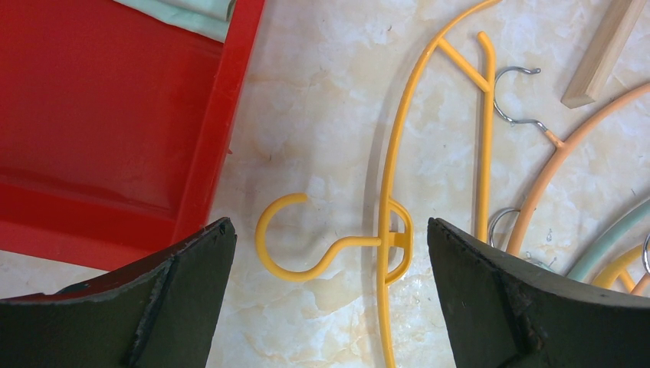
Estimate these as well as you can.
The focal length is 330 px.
The red tray at (120,84) closer than 0.08 metres to the fingertips? Write 1 for yes and 0 for no.
Answer:
0
